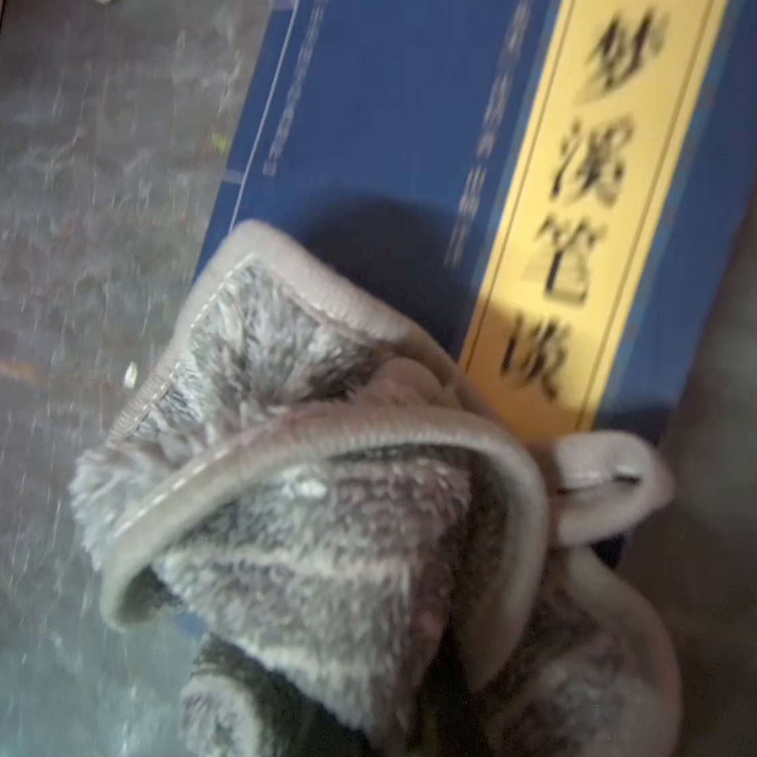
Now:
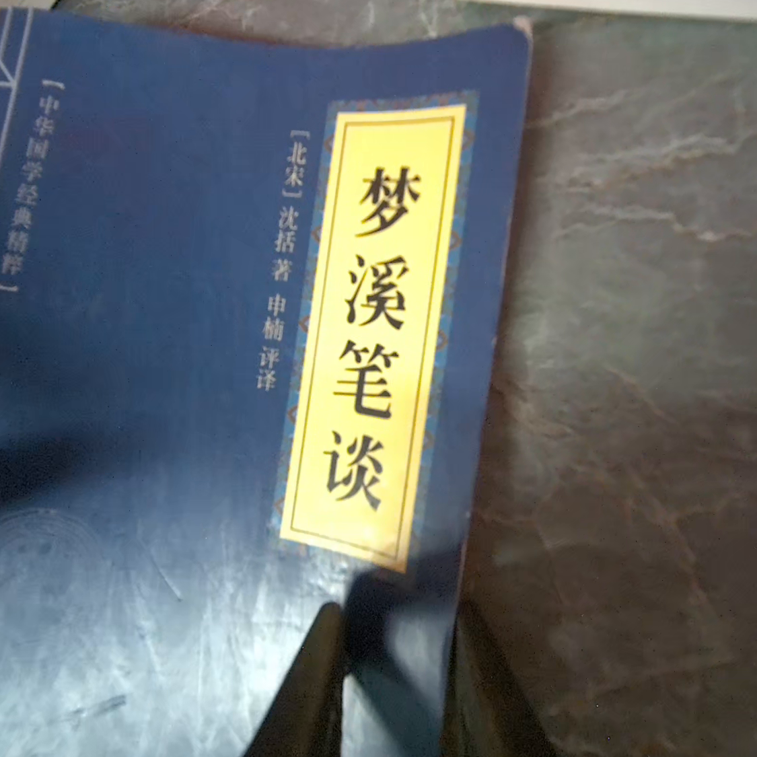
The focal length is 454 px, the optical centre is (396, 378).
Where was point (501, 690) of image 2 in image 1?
on the gripper
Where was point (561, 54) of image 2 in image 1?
out of view
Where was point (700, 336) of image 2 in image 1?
out of view
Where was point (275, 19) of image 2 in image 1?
out of view
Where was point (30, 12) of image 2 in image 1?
out of view
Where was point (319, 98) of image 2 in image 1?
out of view
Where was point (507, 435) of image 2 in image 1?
out of view
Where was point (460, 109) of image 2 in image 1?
out of view
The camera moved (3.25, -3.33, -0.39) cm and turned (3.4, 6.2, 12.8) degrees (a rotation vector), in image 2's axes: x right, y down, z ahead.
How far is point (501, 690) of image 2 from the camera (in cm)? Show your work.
In image 1: it moves with the camera, so can't triangulate
Depth by eye ≈ 7.0 cm
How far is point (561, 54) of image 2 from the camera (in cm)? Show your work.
In image 1: out of view, so can't triangulate
Depth by eye ≈ 10.0 cm
